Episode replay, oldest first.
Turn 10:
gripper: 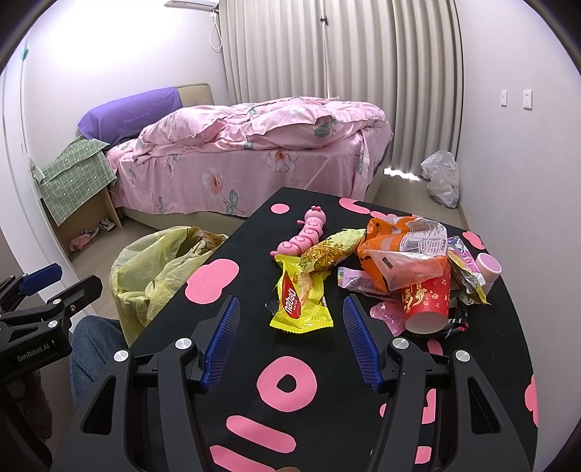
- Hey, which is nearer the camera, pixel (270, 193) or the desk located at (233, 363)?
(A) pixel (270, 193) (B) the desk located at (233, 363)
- (B) the desk located at (233, 363)
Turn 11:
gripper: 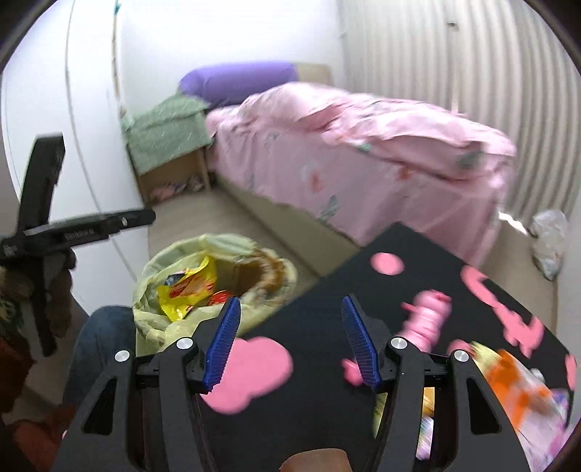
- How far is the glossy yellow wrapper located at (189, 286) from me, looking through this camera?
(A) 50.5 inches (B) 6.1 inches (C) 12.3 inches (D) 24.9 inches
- (C) 12.3 inches
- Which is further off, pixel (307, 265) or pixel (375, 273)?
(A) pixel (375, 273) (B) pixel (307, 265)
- (B) pixel (307, 265)
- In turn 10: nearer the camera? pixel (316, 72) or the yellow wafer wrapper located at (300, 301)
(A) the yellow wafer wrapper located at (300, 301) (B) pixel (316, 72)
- (A) the yellow wafer wrapper located at (300, 301)
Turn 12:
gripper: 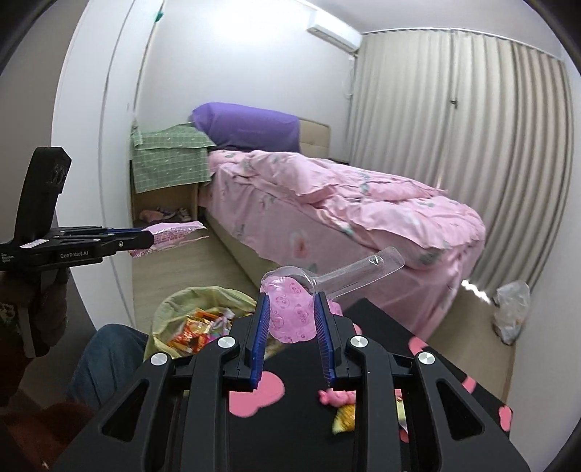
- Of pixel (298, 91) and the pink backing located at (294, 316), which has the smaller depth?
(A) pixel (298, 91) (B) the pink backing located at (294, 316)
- (B) the pink backing located at (294, 316)
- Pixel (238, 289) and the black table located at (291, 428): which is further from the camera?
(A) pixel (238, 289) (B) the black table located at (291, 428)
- (A) pixel (238, 289)
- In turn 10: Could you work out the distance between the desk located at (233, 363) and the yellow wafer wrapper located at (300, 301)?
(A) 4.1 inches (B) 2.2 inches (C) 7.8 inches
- (A) 4.1 inches
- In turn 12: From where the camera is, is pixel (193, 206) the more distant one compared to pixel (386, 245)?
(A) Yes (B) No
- (A) Yes
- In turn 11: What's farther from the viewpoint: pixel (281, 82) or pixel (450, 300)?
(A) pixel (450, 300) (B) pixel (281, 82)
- (B) pixel (281, 82)
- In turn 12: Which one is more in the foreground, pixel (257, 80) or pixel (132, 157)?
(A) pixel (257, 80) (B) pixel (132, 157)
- (B) pixel (132, 157)
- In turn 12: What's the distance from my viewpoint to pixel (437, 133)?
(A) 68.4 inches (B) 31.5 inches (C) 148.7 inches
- (A) 68.4 inches
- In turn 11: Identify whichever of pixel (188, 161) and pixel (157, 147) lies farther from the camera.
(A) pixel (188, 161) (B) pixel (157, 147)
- (A) pixel (188, 161)
